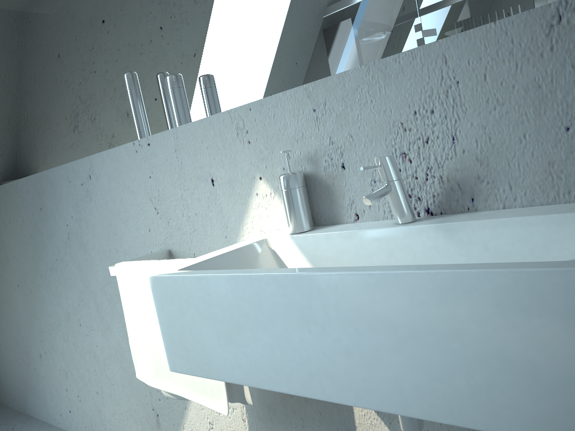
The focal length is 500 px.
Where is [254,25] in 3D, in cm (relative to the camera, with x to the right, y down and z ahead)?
(-9, -52, 135)

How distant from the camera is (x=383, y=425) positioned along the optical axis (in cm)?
121

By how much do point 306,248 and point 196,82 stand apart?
709mm

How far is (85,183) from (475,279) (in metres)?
1.61

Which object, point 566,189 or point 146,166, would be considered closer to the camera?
point 566,189

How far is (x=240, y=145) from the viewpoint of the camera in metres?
1.31

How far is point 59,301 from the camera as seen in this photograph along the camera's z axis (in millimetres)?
2188

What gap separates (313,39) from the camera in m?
1.25

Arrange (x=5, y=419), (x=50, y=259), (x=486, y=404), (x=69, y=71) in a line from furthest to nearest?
(x=5, y=419) → (x=50, y=259) → (x=69, y=71) → (x=486, y=404)

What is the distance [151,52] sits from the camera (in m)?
1.65

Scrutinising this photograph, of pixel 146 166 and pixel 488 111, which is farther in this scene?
pixel 146 166

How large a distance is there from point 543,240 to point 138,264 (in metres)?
1.00

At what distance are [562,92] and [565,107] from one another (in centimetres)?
3

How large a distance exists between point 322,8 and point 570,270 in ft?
3.03

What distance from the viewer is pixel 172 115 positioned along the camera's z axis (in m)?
1.64

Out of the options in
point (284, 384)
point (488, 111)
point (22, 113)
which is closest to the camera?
point (284, 384)

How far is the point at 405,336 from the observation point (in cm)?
65

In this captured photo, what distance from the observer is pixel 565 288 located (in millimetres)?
514

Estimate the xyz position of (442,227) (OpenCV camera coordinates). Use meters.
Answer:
(0.29, 0.02, 0.93)

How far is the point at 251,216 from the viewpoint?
4.40 ft

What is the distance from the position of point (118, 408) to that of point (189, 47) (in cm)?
146

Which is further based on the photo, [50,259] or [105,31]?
[50,259]

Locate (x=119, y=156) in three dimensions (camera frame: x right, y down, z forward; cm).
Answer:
(-56, -20, 167)
